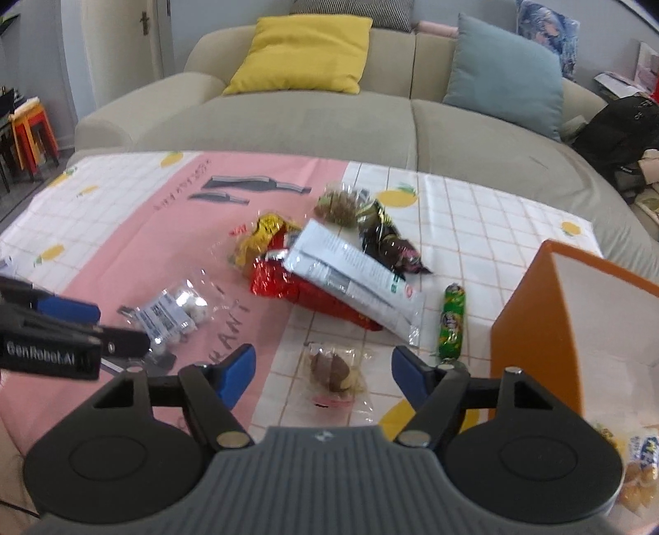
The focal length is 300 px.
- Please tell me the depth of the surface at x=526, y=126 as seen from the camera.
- The camera is 77.5 centimeters from the surface at x=526, y=126.
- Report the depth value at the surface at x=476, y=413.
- The surface at x=476, y=413 sits about 20.0 centimeters away.
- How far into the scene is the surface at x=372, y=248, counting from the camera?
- The surface at x=372, y=248 sits about 30.9 centimeters away.
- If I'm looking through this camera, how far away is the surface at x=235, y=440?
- I'd estimate 5.4 centimeters.
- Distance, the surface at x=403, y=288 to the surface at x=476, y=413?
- Somewhere around 13.2 centimeters.
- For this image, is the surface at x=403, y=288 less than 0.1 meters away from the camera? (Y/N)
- N
